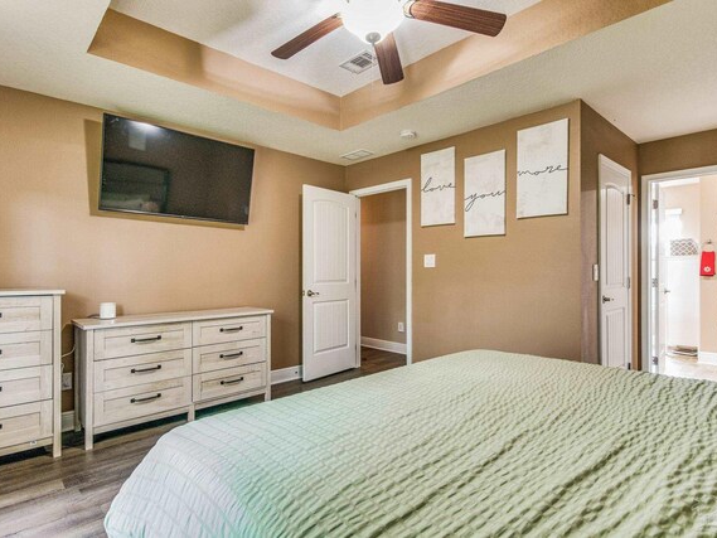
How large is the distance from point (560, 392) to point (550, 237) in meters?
1.77

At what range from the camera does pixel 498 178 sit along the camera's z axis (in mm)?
3190

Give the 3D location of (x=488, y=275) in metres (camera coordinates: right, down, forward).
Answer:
(1.08, 0.05, 3.27)

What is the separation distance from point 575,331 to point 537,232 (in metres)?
0.77

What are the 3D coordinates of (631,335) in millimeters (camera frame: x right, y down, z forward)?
(2535, 620, 3627)

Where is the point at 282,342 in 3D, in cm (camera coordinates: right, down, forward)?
(-77, 74, 397)

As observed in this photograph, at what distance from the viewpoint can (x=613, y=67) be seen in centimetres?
232

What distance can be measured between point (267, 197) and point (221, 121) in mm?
872

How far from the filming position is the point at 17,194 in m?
2.57

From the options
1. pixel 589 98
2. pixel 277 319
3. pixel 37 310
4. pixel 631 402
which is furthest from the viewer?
pixel 277 319

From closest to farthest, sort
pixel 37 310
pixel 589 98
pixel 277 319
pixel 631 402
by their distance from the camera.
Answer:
1. pixel 631 402
2. pixel 37 310
3. pixel 589 98
4. pixel 277 319

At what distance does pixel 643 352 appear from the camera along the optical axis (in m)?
3.73

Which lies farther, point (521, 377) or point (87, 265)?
point (87, 265)

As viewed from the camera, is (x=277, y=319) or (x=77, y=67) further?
(x=277, y=319)

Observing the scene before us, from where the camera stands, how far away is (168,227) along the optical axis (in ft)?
10.6

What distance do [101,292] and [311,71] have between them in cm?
225

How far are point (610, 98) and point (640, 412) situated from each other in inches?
96.4

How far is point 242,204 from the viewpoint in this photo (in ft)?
11.7

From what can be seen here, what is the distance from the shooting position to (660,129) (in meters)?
3.39

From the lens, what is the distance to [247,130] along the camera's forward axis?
11.0 ft

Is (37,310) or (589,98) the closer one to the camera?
(37,310)

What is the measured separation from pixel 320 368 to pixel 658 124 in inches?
147

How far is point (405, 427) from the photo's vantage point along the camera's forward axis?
1.09 metres
